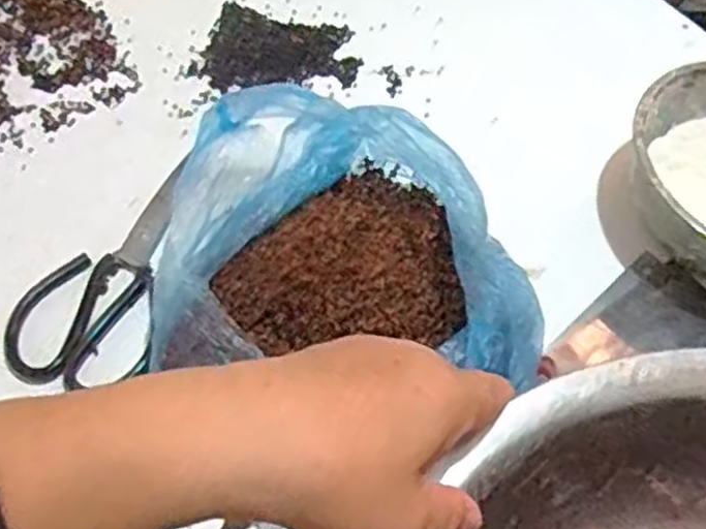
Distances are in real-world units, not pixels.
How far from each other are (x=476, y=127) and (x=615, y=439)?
1.341 feet

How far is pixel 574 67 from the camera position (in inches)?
30.87

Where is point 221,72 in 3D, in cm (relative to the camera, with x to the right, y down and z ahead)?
(-12.1, -17.8, 74.2)

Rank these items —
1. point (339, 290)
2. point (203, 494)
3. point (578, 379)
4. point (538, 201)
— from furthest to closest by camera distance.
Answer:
point (538, 201), point (339, 290), point (578, 379), point (203, 494)

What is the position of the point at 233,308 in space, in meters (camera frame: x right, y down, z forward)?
(-0.083, 0.030, 0.568)

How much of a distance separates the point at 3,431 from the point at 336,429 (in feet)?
0.324

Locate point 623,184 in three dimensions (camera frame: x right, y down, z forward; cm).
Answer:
(22.9, -6.8, 68.6)

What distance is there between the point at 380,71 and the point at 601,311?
0.987ft

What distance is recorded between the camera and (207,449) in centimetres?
25.1

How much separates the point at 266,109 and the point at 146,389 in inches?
15.03

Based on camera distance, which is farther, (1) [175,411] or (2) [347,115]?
(2) [347,115]

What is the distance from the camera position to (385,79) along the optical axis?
0.752m

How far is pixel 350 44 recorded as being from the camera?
2.530 feet

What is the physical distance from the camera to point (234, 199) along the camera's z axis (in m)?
0.592

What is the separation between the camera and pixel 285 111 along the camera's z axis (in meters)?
0.613

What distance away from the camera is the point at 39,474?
0.239 m

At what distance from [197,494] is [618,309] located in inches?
17.71

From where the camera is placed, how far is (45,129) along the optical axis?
0.690 meters

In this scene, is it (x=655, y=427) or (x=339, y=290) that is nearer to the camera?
(x=655, y=427)

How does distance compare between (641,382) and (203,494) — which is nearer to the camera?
(203,494)

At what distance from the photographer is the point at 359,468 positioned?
26.2cm

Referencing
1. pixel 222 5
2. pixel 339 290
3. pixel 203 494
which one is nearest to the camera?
pixel 203 494

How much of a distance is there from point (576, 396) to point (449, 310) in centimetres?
21.9
